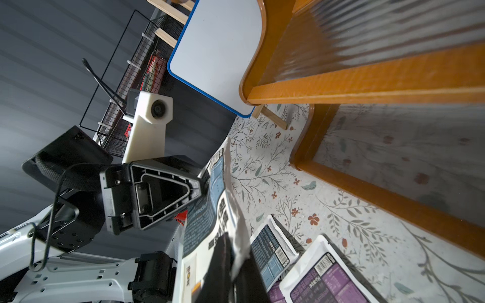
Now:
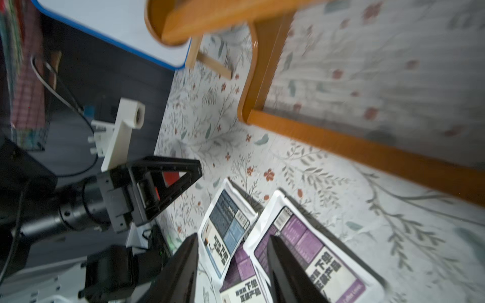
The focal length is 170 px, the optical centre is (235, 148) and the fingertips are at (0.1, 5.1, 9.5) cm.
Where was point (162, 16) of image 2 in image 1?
[250, 88]
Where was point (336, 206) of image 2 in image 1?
[383, 264]
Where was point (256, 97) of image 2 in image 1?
[308, 148]
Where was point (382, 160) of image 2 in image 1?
[436, 224]
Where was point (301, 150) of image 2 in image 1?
[348, 201]
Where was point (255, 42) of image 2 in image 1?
[311, 105]
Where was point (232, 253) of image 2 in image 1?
[267, 288]
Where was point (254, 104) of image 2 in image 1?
[305, 153]
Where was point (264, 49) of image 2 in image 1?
[319, 110]
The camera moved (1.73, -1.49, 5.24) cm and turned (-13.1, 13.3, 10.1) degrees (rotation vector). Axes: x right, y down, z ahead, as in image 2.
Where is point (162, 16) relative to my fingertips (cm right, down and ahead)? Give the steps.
Same point in image 1: (250, 88)
Lens distortion: small
With the camera's turn undone = (250, 88) rotated by (13.1, -13.3, -10.1) degrees = (194, 40)
Parallax in x = 194 - 162 = 32 px
Pixels from centre = 194 - 235 = -41 px
Depth = (focal length × move right - pixels from centre × move ahead) / parallax = (170 × 1.73 - (-41) × 5.24) / 32 = (294.1 - (-214.84)) / 32 = 508.94 / 32 = 15.9 cm
Right of the camera ≈ -6.9 cm
Down from the camera ≈ -11.6 cm
Offset = (right, down, depth) - fingertips = (-6.9, -11.6, 15.9) - (0.1, 5.1, 9.5) = (-7.0, -16.7, 6.4) cm
Would the fingertips close on that exact spot? no
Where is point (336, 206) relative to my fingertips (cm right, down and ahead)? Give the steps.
Same point in image 1: (383, 264)
Lens distortion: small, but non-square pixels can throw off triangulation
Depth by eye ≈ 17.4 cm
Right of the camera ≈ 10.4 cm
Down from the camera ≈ 5.6 cm
Offset = (right, down, depth) - fingertips = (10.4, 5.6, 17.4) - (0.1, 5.1, 9.5) = (10.3, 0.5, 7.9) cm
Would the fingertips close on that exact spot? no
